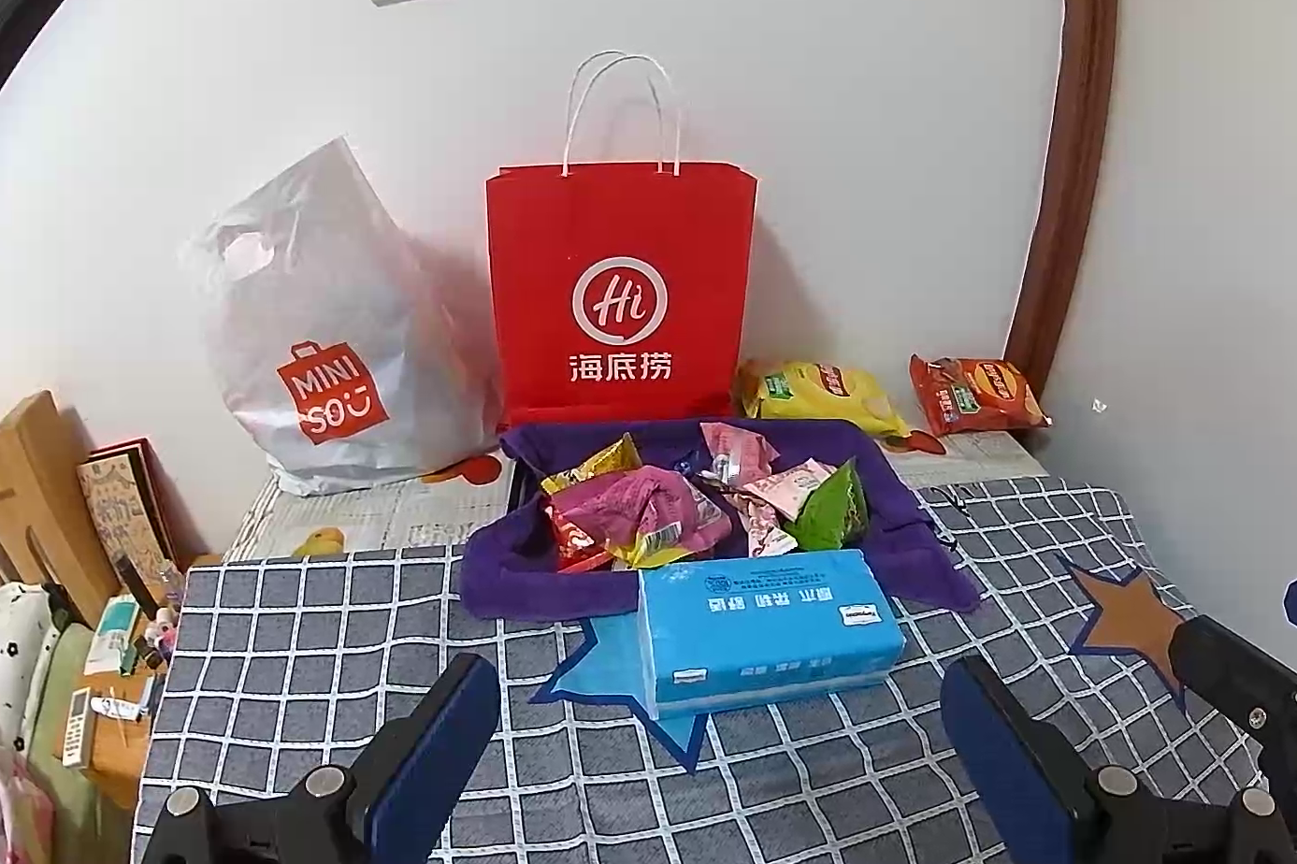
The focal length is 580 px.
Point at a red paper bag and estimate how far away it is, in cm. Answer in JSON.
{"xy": [618, 266], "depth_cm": 46.5}
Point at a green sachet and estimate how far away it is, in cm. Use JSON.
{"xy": [831, 520], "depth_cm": 43.3}
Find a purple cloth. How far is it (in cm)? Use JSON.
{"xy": [509, 579], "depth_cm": 37.0}
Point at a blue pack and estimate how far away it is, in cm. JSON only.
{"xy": [758, 629], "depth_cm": 33.2}
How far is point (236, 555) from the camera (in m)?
0.39
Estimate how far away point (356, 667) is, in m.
0.33
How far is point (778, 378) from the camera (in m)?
0.62
